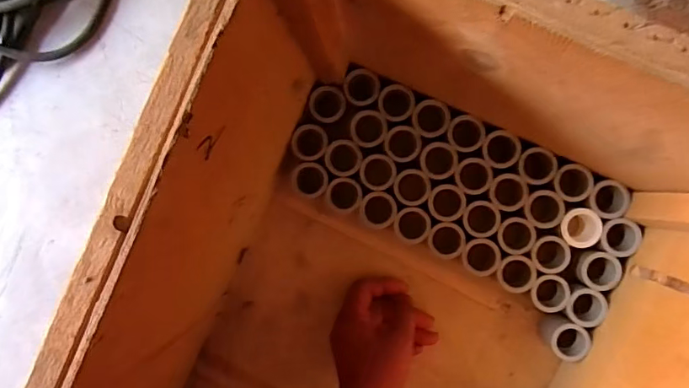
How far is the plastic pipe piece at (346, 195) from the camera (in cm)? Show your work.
Endpoints: (325, 195), (362, 195)
Real span ≈ 3.3 cm
Span in the image = 362 − 325 = 37 px
Focal length ≈ 480 px
Depth = focal length × real span / span in the image = 480 × 3.3 / 37 = 42.8 cm
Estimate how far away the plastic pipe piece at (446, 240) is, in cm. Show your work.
Endpoints: (427, 240), (465, 240)
Real span ≈ 3.4 cm
Span in the image = 465 − 427 = 38 px
Depth = focal length × real span / span in the image = 480 × 3.4 / 38 = 42.9 cm
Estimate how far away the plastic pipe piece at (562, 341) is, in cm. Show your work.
Endpoints: (539, 323), (589, 350)
Real span ≈ 4.9 cm
Span in the image = √((589 − 539)² + (350 − 323)²) = 57 px
Depth = focal length × real span / span in the image = 480 × 4.9 / 57 = 41.3 cm
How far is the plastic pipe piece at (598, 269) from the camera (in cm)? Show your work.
Endpoints: (575, 271), (622, 271)
Real span ≈ 4.0 cm
Span in the image = 622 − 575 = 47 px
Depth = focal length × real span / span in the image = 480 × 4.0 / 47 = 40.9 cm
